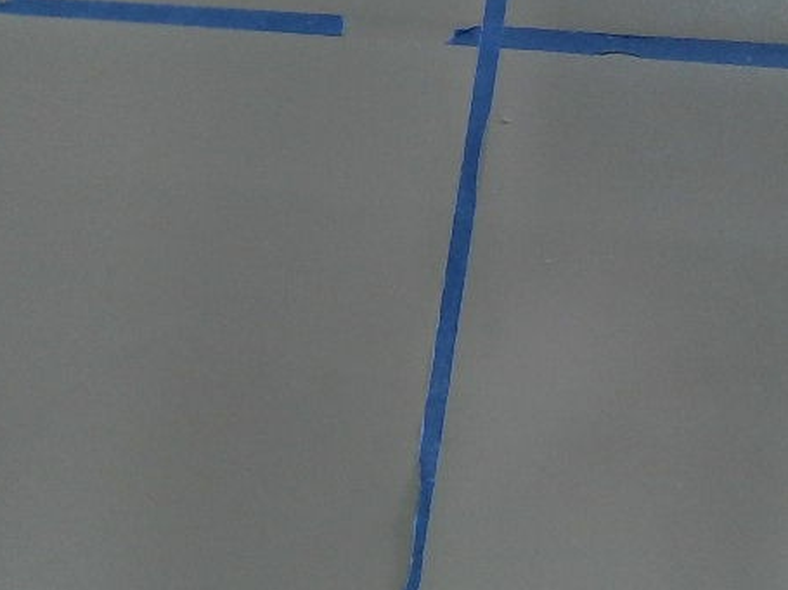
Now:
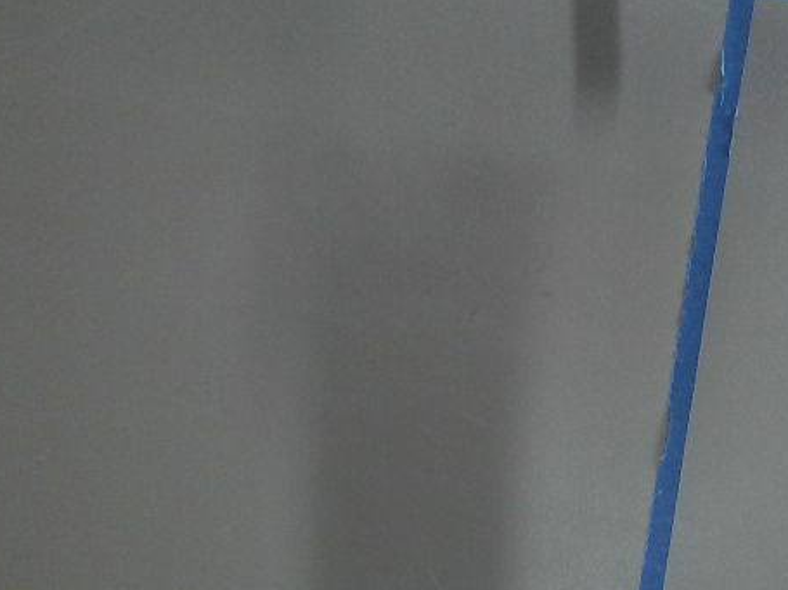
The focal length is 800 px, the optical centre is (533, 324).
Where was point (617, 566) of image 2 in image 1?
out of view
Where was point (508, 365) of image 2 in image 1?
out of view
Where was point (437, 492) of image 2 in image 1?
out of view
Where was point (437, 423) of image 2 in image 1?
out of view
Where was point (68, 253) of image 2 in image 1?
[718, 407]
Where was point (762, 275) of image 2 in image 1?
out of view
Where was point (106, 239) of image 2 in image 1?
[763, 394]
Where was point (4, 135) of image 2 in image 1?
[650, 284]
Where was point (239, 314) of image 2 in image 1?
out of view
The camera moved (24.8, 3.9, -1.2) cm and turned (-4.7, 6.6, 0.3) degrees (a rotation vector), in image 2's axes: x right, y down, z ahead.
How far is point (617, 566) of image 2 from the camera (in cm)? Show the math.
In image 1: out of view, so can't triangulate
Depth by eye ≈ 34.7 cm
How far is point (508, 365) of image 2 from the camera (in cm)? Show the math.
In image 1: out of view, so can't triangulate
Depth by eye ≈ 34.6 cm
